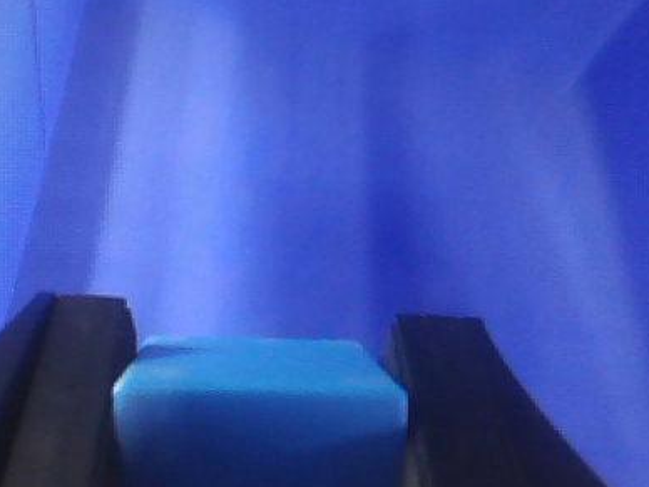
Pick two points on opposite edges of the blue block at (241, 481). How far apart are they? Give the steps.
Real size ~ 3.0 cm
Edge pixels: (125, 481), (396, 483)
Size in pixels = sqrt((396 - 125)**2 + (483 - 481)**2) = 271 px
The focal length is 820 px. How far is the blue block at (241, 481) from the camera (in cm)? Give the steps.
Depth = focal length * real size / size in pixels = 820 * 3.0 / 271 = 9.1 cm
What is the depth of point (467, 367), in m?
0.10
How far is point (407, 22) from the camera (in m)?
0.49
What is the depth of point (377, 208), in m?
0.43
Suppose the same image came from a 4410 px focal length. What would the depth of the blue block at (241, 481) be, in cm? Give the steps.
Depth = focal length * real size / size in pixels = 4410 * 3.0 / 271 = 48.8 cm
